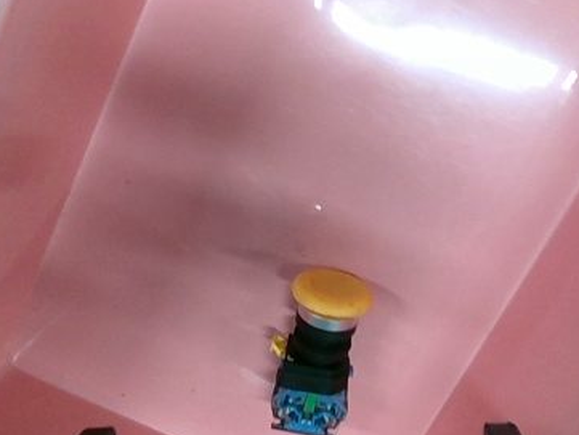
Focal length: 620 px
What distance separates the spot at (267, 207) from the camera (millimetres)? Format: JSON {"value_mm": 303}
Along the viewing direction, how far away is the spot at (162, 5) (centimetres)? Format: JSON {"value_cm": 28.1}
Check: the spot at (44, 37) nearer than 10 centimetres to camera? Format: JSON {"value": false}
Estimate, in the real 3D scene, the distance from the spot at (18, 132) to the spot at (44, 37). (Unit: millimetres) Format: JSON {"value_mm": 38}
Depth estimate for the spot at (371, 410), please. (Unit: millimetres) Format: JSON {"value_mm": 330}
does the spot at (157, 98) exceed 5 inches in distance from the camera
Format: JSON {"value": true}
